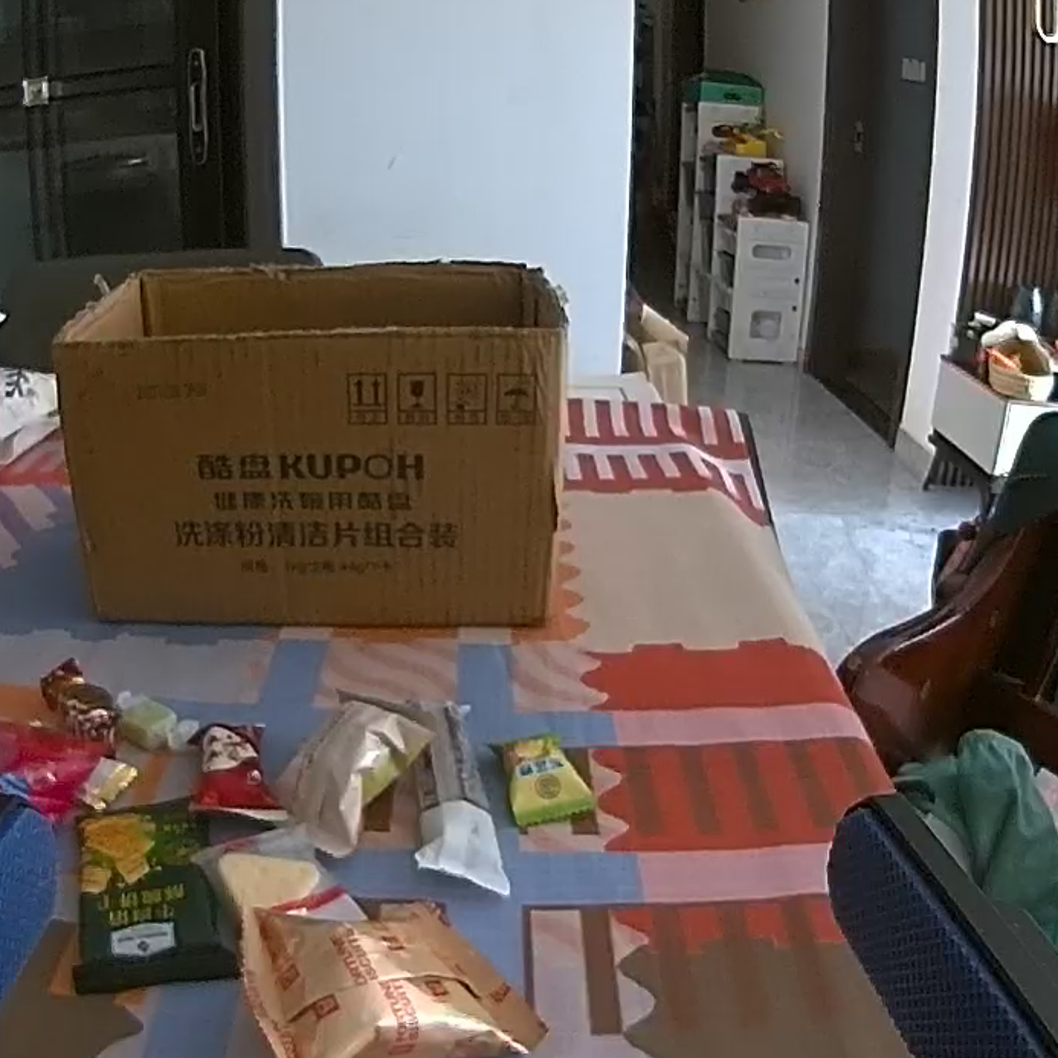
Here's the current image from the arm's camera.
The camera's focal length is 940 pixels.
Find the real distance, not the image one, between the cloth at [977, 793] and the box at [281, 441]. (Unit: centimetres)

43.1

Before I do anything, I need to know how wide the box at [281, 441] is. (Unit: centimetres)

22.8

